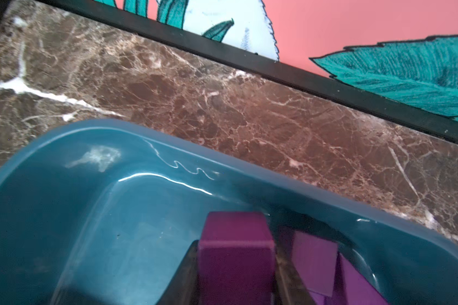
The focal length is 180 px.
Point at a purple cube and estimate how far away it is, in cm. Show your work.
Location: (236, 242)
Opposite edges: (198, 258), (274, 258)
Span in the image = 274 - 198 = 76 px
True span ~ 3.0 cm
Distance = focal length * true span / span in the image = 180 * 3.0 / 76 = 7.1 cm
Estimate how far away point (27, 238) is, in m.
0.101
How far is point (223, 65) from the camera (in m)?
0.180
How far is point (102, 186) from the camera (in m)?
0.137
